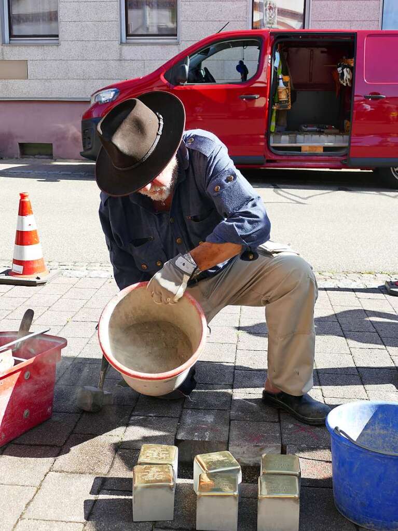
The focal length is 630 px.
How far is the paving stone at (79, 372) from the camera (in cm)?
345.1
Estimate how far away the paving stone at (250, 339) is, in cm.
393.4
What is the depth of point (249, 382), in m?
3.396
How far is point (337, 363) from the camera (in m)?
3.611
